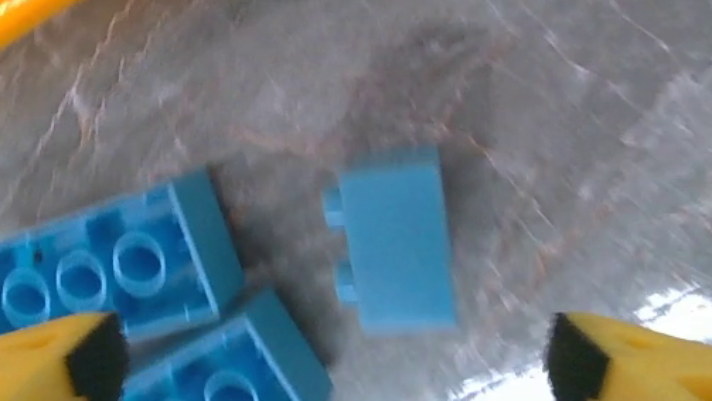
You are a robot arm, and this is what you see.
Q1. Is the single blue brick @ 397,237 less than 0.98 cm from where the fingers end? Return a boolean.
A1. False

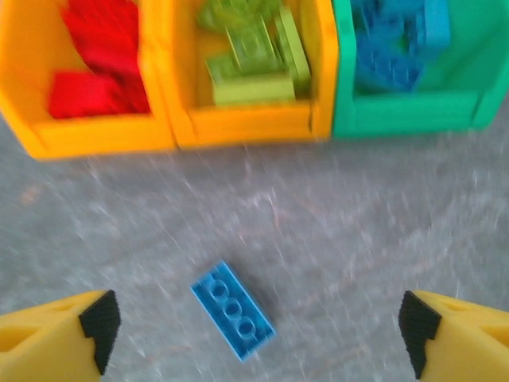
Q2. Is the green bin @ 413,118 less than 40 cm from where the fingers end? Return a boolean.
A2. True

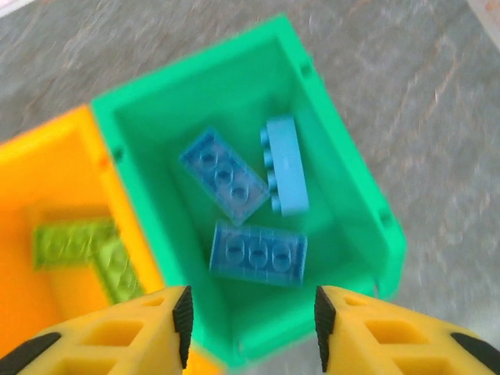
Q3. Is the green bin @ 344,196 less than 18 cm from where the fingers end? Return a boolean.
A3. True

